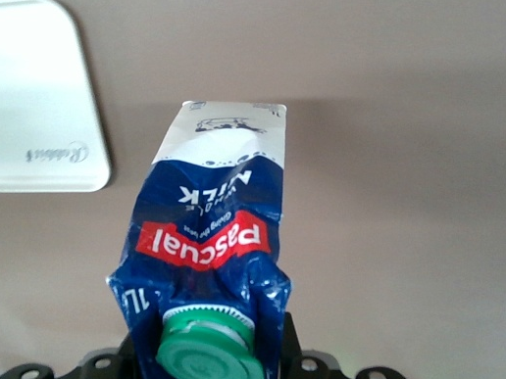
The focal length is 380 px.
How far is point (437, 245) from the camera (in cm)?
45.7
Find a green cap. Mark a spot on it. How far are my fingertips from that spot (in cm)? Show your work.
Where the fingertips would meet: at (218, 333), depth ≈ 16.4 cm
Green cap: at (205, 351), depth ≈ 11.6 cm
Ahead = object depth − fingertip depth = 11.6 − 16.4 = -4.8 cm
Right of the fingertips ≈ -0.1 cm
Down from the fingertips ≈ -1.2 cm
Total distance = √(ahead² + right² + down²) = √((-4.8)² + (-0.1)² + (-1.2)²) = 4.9 cm
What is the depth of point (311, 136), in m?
0.42
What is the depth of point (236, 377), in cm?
12.1
